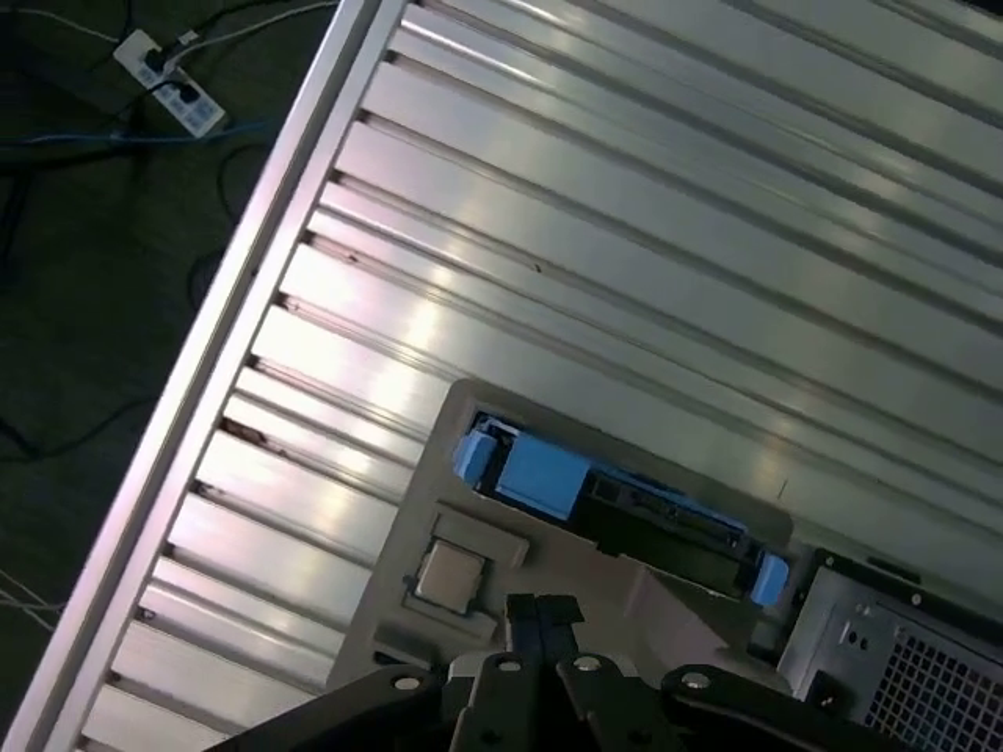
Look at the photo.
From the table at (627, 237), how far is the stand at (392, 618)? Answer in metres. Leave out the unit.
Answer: 0.261
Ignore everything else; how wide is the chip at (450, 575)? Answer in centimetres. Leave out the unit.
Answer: 3.2
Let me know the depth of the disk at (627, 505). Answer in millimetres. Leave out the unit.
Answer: 211
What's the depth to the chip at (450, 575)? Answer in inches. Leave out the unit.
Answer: 13.6
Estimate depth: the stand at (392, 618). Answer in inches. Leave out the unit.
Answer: 13.8
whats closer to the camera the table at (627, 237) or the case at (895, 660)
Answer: case
